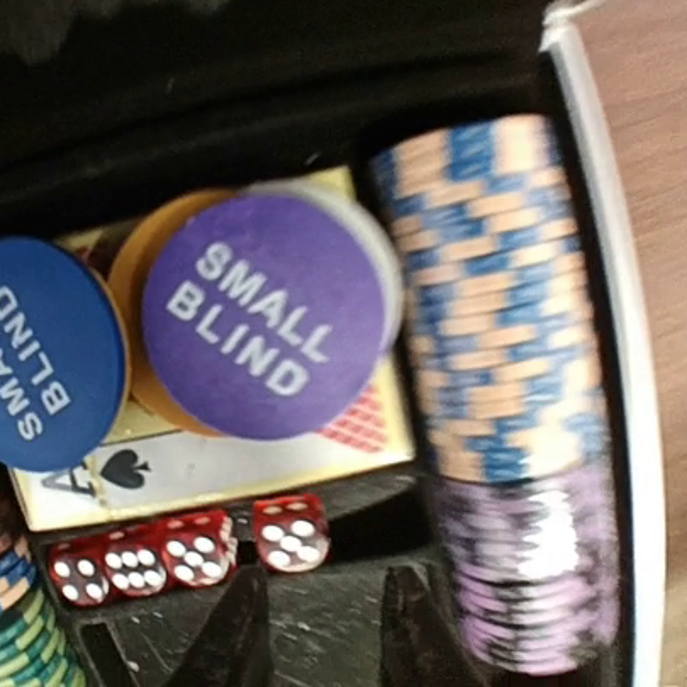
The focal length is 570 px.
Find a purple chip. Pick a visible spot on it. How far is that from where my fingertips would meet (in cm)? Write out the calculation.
Where the fingertips would meet: at (323, 592), depth: about 9.3 cm
Purple chip: at (263, 306), depth: about 10.5 cm
Ahead = object depth - fingertip depth = 10.5 - 9.3 = 1.2 cm
Right of the fingertips: about -1.1 cm
Down from the fingertips: about -5.1 cm
Distance = sqrt(ahead^2 + right^2 + down^2) = sqrt(1.2^2 + (-1.1)^2 + (-5.1)^2) = 5.4 cm
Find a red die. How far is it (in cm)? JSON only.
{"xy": [290, 525], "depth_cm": 12.6}
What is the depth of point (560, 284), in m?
0.103
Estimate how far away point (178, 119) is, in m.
0.103
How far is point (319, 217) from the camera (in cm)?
10.6
